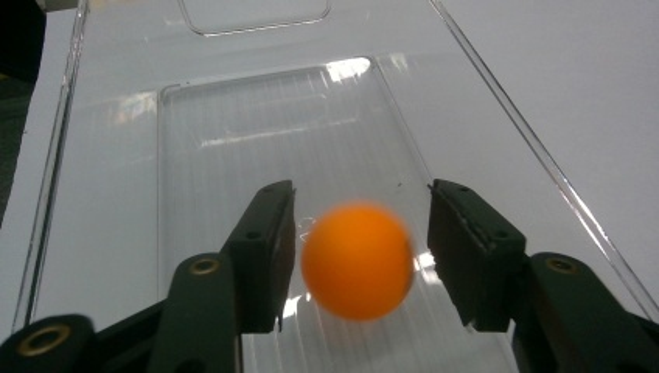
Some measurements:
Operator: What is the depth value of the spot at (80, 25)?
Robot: 26.4 cm
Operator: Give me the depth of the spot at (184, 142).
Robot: 21.0 cm
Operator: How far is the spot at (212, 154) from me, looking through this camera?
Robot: 20.6 cm
